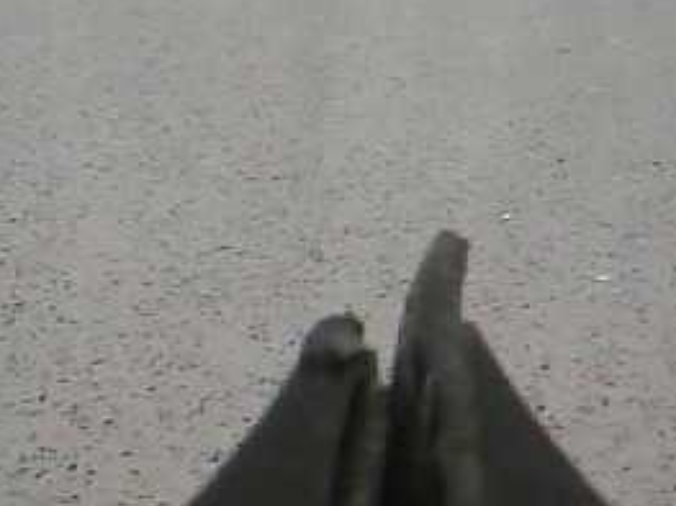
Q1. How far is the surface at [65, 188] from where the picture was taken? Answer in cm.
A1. 42.9 cm.

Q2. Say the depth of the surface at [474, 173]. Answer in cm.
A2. 45.3 cm from the camera.

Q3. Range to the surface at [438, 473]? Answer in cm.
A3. 9.3 cm, roughly.

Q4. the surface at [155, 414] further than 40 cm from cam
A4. no

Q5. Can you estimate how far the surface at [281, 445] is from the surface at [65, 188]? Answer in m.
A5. It comes to 0.346 m.

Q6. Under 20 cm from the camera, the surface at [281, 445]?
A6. yes

